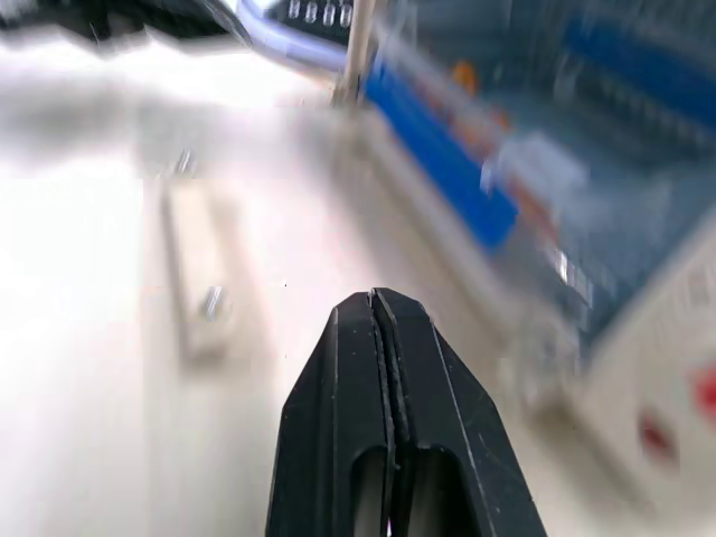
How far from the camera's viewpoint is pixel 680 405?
12.8cm

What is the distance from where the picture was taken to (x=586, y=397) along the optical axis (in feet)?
0.535

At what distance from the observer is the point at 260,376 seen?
18.4 centimetres

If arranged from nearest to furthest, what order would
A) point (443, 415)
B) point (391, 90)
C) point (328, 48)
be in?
point (443, 415) < point (391, 90) < point (328, 48)

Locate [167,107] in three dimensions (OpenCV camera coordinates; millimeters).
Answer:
(-143, -123, 340)

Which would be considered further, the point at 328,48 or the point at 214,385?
the point at 328,48

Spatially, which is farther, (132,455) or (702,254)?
(132,455)

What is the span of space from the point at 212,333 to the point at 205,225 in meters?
0.077

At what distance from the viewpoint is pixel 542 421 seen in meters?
0.183

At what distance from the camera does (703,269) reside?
122 millimetres

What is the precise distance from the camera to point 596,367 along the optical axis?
6.25 inches

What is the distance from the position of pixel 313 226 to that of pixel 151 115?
169 mm

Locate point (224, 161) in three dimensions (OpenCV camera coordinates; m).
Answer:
(-0.086, -0.071, 0.298)

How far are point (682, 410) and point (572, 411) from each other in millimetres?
56

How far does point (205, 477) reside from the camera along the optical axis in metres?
0.154

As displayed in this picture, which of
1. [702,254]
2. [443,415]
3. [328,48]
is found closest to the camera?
[443,415]

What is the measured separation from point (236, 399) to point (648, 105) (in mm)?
309

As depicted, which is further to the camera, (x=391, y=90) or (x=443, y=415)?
(x=391, y=90)

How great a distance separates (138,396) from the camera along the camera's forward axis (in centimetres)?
17.2

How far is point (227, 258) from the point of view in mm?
229

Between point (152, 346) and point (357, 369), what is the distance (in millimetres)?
150

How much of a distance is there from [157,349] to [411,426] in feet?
0.518

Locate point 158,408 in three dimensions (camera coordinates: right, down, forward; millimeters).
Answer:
(-75, 55, 169)
